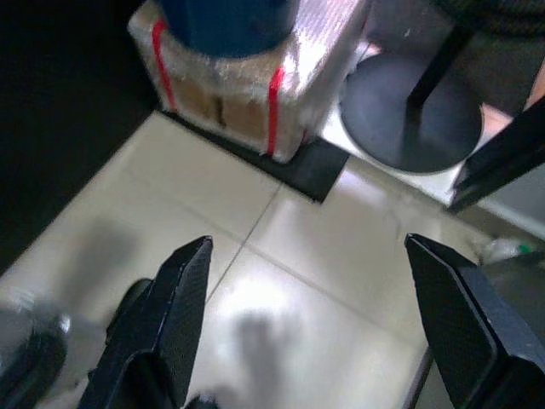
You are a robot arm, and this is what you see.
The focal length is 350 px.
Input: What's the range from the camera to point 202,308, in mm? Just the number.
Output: 101
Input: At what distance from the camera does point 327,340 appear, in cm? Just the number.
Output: 68.0
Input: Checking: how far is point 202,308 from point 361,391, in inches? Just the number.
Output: 26.5
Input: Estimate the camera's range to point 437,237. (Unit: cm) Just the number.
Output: 77.5
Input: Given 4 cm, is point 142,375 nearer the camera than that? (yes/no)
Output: No
